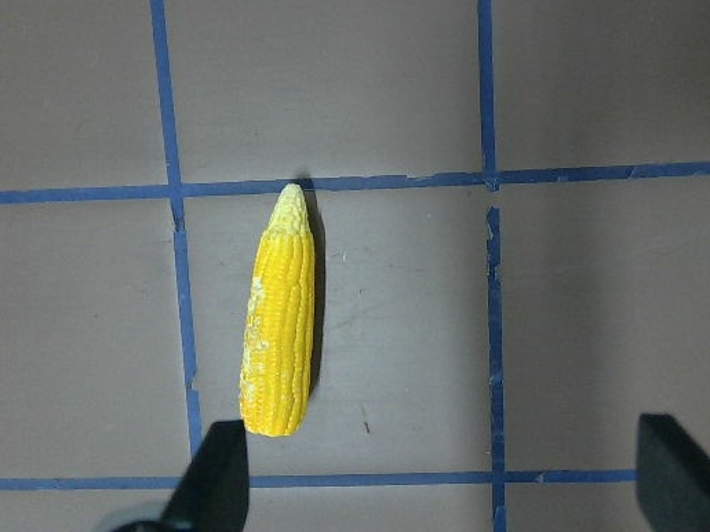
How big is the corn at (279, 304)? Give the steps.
True size ≈ 17.9 cm
Opposite edges: (270, 434), (288, 185)
Size in pixels = √((288 − 270)² + (434 − 185)²) = 250 px
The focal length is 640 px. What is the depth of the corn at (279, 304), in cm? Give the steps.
Distance = focal length × true size ÷ size in pixels = 640 × 17.9 ÷ 250 = 45.8 cm
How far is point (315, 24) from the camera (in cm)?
46.5
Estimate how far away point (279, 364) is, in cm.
45.4
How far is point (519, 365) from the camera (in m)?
0.494
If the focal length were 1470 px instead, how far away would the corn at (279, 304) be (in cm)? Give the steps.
Distance = focal length × true size ÷ size in pixels = 1470 × 17.9 ÷ 250 = 105.3 cm
